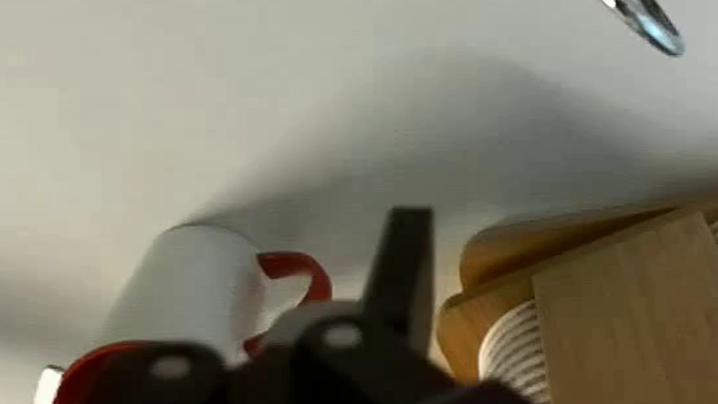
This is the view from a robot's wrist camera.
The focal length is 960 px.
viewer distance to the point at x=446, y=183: 50.7 centimetres
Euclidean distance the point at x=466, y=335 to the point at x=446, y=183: 8.2 centimetres
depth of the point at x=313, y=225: 52.7 centimetres
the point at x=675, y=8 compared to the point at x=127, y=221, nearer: the point at x=675, y=8
